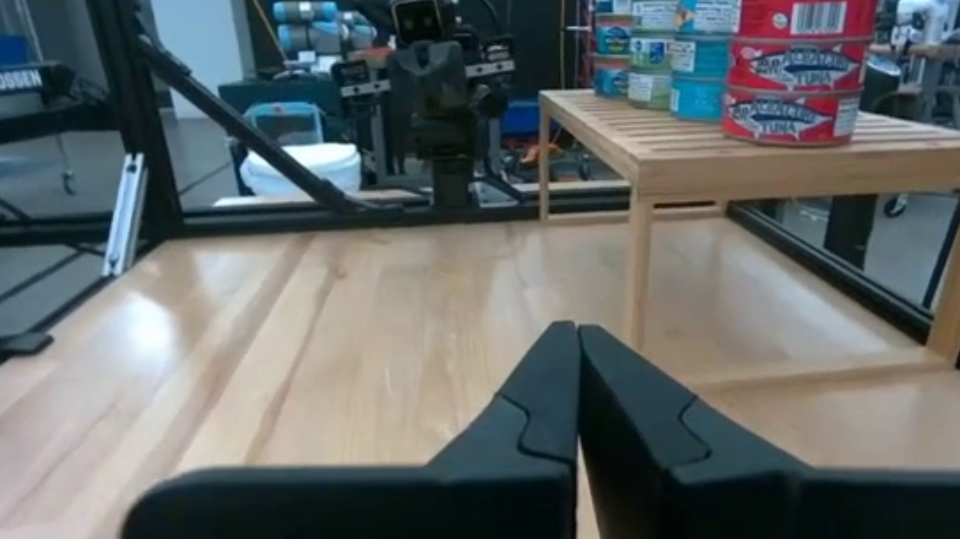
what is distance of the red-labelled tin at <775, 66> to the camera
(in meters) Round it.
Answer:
0.35 meters
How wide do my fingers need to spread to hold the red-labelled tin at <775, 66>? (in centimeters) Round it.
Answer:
3 centimeters
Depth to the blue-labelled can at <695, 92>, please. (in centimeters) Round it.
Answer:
45 centimeters
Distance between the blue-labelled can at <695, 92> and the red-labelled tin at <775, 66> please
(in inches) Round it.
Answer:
4 inches
